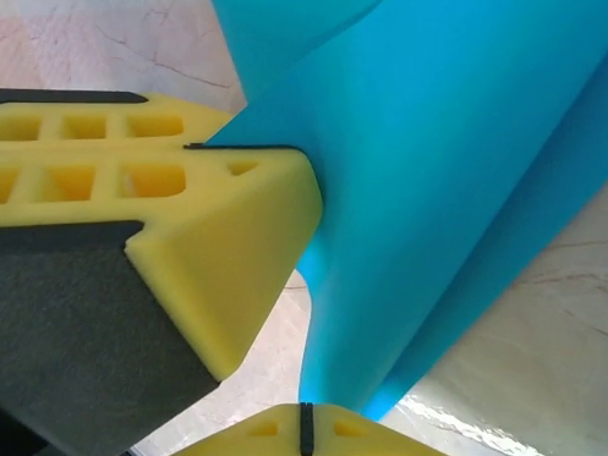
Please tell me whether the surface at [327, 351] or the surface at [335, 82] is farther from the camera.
Of the pair the surface at [327, 351] and the surface at [335, 82], the one farther out is the surface at [327, 351].
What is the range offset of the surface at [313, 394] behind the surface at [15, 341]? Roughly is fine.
The extra depth of the surface at [313, 394] over the surface at [15, 341] is 5 centimeters.
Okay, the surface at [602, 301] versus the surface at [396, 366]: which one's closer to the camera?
Checking the surface at [602, 301] against the surface at [396, 366], the one with less depth is the surface at [602, 301].
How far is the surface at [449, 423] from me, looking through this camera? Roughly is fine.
Relative to the camera, the surface at [449, 423] sits at a depth of 10 centimeters.
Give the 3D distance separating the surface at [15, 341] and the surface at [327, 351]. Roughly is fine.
The direct distance between the surface at [15, 341] and the surface at [327, 351] works out to 6 centimeters.
